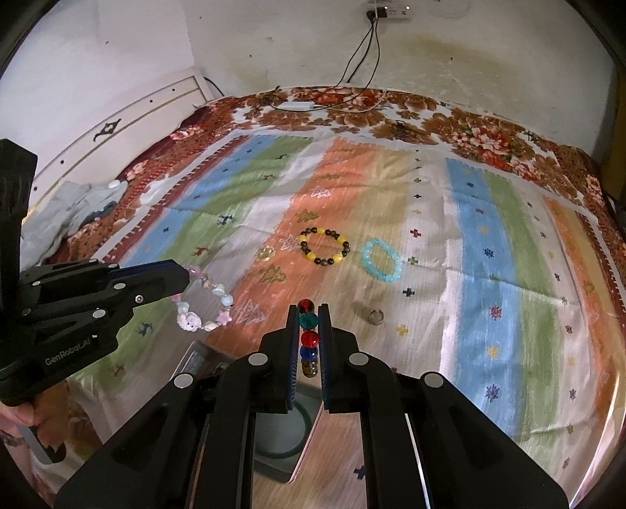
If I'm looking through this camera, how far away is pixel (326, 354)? Pixel (326, 354) is at a depth of 3.3 inches.
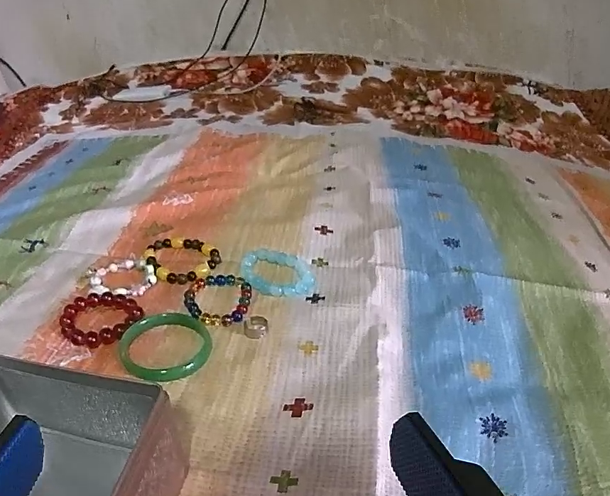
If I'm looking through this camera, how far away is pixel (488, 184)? Pixel (488, 184) is at a depth of 24.2 inches.
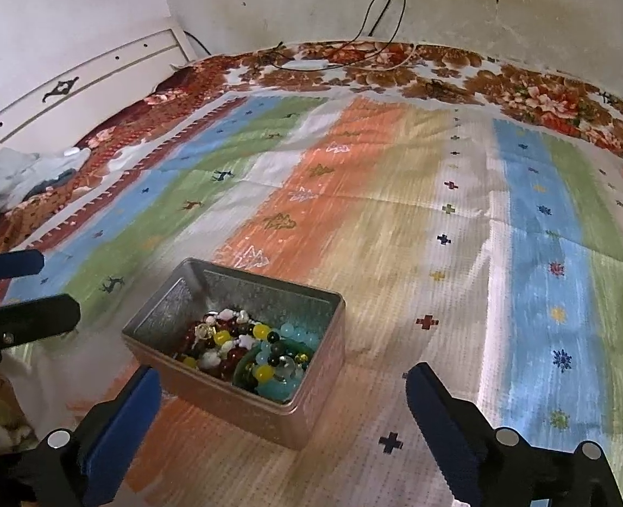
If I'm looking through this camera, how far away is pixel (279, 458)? Pixel (279, 458) is at a depth of 7.7 inches.
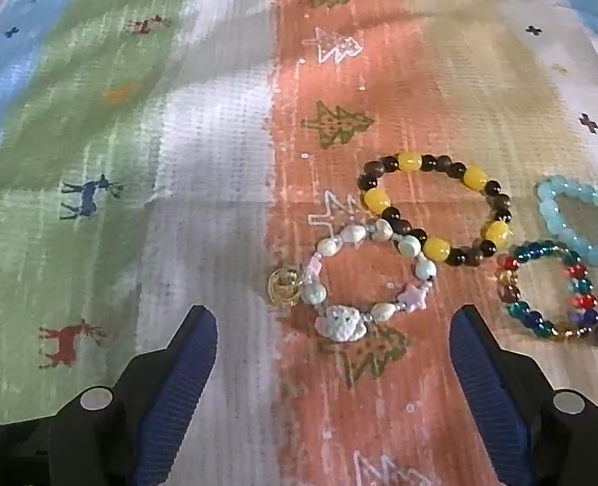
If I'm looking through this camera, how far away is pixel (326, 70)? Pixel (326, 70) is at a depth of 11.1 inches.
